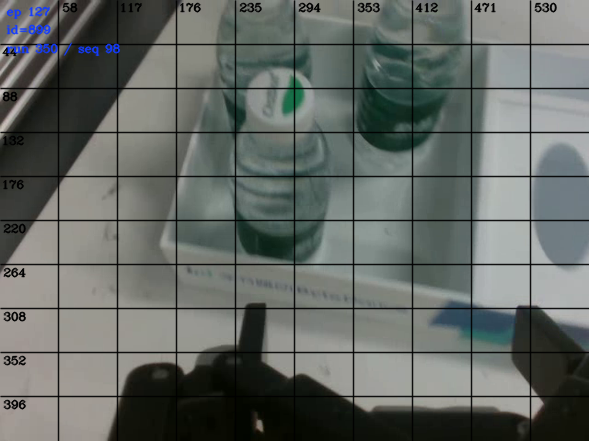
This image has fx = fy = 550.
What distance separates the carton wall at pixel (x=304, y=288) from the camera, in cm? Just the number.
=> 36.5
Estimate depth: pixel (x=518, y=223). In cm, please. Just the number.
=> 34.8
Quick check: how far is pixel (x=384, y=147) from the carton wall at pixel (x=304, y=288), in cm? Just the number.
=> 12.4
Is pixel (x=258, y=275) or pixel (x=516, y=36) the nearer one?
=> pixel (x=258, y=275)
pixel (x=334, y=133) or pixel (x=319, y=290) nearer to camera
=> pixel (x=319, y=290)
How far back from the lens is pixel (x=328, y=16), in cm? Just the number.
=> 51.2
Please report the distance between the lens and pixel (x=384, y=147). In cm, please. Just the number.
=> 41.0
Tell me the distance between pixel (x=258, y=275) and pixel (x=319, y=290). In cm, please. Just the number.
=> 4.1
